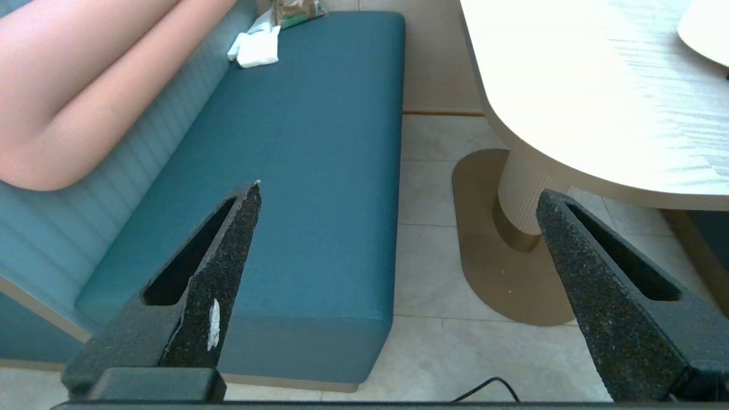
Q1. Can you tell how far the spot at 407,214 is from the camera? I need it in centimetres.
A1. 124.6 cm

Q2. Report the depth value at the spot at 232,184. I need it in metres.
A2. 0.721 m

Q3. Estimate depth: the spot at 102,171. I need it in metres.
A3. 0.619 m

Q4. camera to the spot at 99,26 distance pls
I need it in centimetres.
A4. 55.5 cm

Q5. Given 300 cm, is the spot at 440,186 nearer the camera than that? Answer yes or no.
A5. yes

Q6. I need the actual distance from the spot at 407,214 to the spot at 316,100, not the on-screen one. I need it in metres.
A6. 0.516 m

